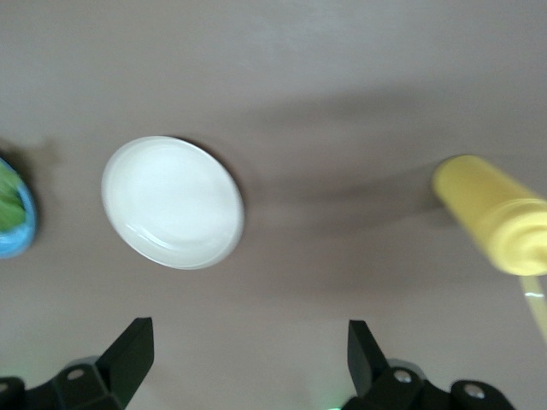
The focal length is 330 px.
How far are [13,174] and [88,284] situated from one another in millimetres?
218

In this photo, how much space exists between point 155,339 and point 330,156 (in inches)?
18.33

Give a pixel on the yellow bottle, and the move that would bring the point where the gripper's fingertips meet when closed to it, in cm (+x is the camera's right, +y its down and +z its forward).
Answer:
[491, 222], offset (19.5, -4.6, 11.6)

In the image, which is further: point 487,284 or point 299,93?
point 487,284

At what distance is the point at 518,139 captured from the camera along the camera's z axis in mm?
385

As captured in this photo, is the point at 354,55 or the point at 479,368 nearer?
the point at 354,55

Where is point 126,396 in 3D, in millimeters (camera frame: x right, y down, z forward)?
(-55, 71, 122)

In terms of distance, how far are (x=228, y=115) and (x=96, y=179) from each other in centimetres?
23.0

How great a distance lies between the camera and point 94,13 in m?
0.393

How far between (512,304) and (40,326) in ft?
2.709

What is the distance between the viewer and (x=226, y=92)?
40.9 centimetres

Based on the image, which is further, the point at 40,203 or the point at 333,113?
the point at 40,203

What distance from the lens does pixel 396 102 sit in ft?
1.268

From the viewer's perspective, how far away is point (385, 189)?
432 millimetres

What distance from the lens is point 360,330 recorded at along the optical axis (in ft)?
0.441

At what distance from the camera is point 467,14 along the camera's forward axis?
0.342m

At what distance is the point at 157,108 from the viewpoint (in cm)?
42.9

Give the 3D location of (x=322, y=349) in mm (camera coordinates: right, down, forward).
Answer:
(80, 246, 563)
